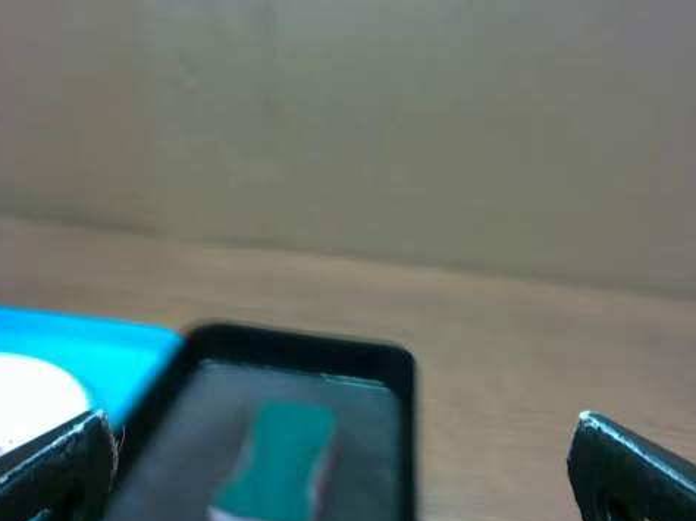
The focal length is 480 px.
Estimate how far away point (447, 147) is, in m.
0.554
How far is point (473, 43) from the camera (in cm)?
50.2
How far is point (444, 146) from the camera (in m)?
0.554
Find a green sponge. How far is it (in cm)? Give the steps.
Pixel: (270, 496)
Edge pixels: (241, 460), (322, 481)
Apparent size = sqrt((322 - 241)^2 + (481 - 460)^2) = 84 px
Physical size ≈ 4.9 cm
Depth = focal length * physical size / apparent size = 480 * 4.9 / 84 = 28.0 cm
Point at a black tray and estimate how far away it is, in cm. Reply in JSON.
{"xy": [237, 366], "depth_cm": 40.5}
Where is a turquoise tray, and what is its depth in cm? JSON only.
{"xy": [113, 352], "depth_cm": 41.1}
